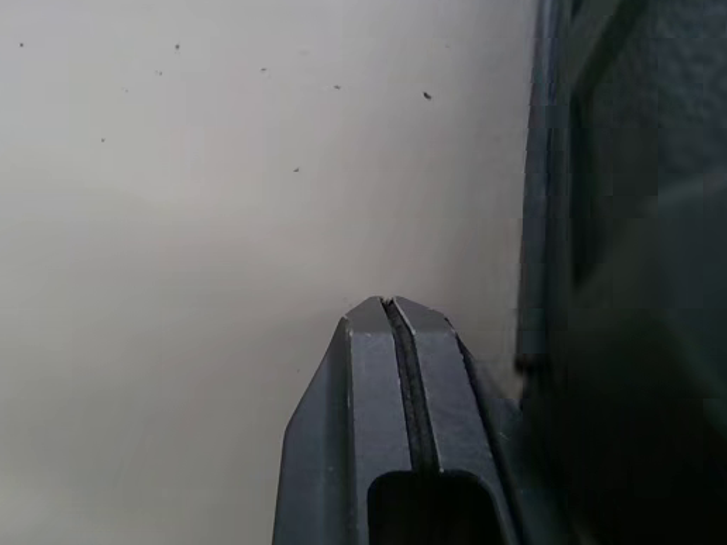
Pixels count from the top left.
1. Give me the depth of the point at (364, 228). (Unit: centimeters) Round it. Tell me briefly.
Approximately 11 centimetres.
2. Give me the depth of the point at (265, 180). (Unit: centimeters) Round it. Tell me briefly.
Approximately 12 centimetres.
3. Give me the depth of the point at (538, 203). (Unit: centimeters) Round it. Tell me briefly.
Approximately 10 centimetres.
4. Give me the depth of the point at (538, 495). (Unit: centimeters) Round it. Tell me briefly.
Approximately 6 centimetres.
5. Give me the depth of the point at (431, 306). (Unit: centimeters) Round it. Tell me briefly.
Approximately 11 centimetres.
